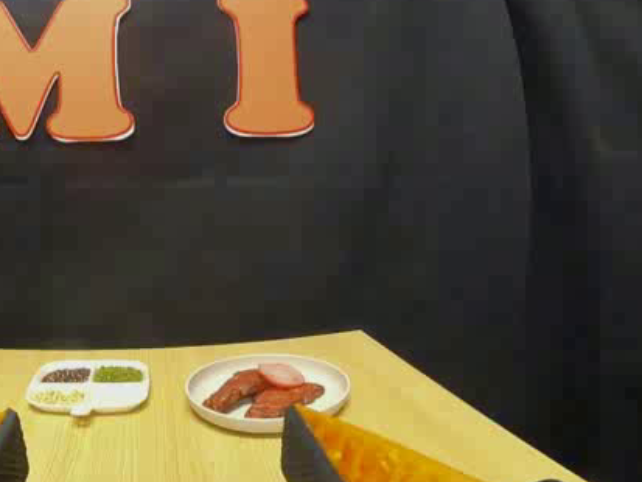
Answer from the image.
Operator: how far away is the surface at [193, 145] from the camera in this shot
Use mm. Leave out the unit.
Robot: 806
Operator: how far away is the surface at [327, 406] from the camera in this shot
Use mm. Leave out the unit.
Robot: 568
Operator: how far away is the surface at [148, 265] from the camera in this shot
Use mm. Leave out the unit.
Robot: 817
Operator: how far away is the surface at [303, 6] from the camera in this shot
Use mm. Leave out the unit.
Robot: 818
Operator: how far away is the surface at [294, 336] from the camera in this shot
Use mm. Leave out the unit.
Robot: 903
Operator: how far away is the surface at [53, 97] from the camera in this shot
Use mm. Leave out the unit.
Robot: 732
